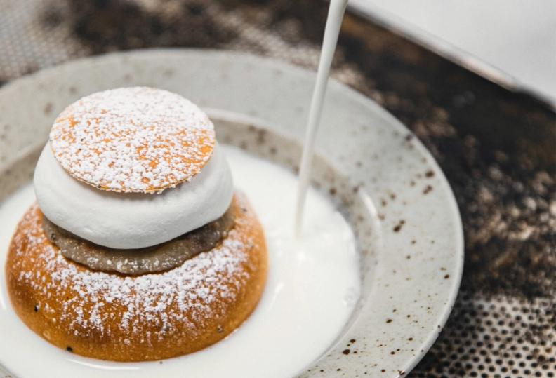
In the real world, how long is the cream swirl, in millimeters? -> 68
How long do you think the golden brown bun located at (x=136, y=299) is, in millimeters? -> 93
